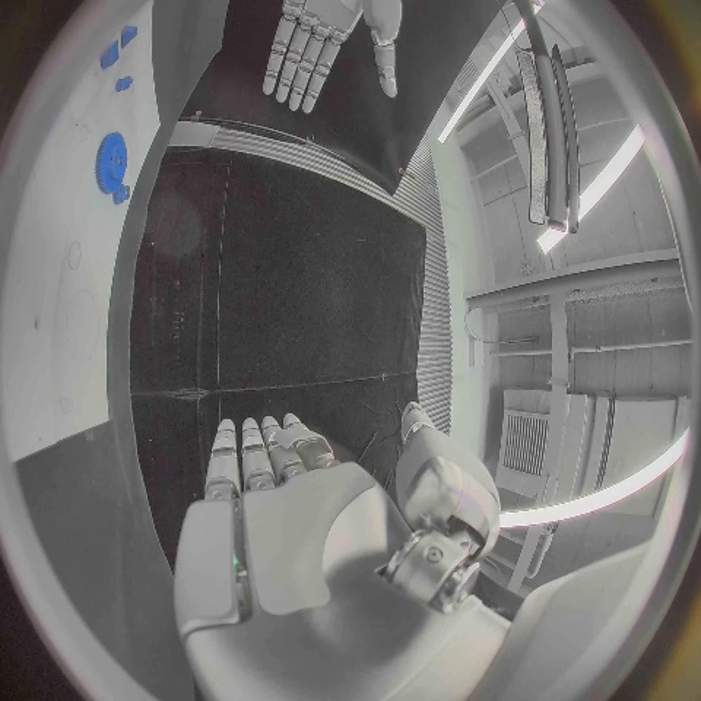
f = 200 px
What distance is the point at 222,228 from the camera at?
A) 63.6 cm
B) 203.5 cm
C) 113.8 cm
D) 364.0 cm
A) 63.6 cm
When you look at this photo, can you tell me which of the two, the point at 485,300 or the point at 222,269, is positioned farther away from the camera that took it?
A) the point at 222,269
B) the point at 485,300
B) the point at 485,300
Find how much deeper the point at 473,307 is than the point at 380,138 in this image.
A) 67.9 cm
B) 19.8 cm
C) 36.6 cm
A) 67.9 cm
